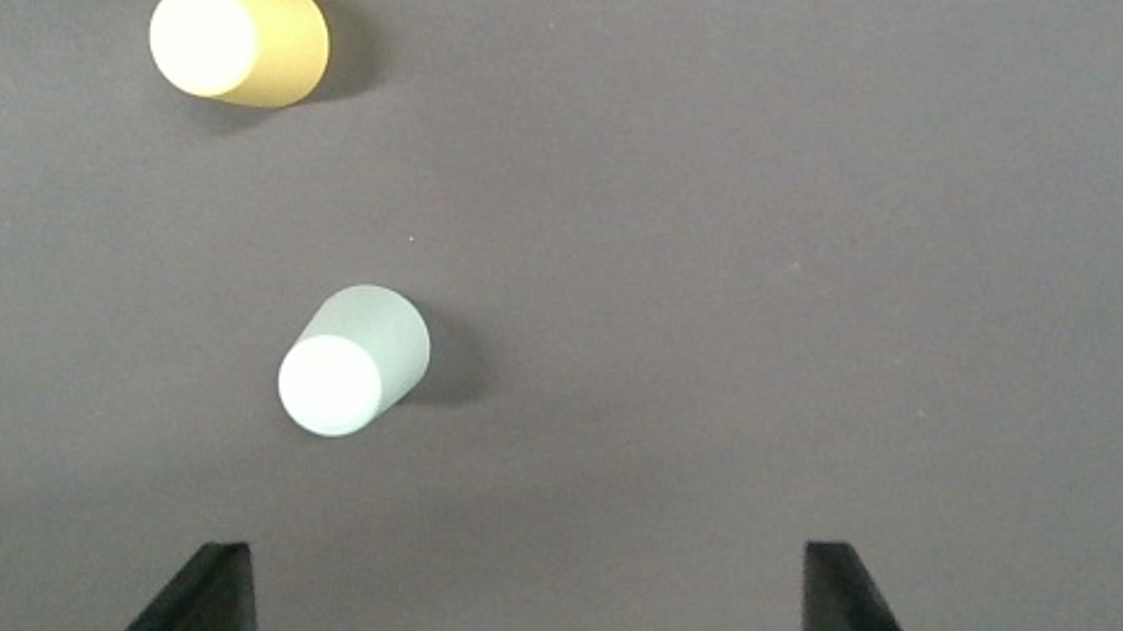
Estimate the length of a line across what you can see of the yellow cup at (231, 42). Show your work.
Physical span ≈ 10.1 cm
Endpoints: (151, 42), (328, 42)
Span in the image = 328 - 151 = 177 px
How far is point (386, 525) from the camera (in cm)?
61.1
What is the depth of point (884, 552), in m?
0.601
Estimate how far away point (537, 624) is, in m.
0.620
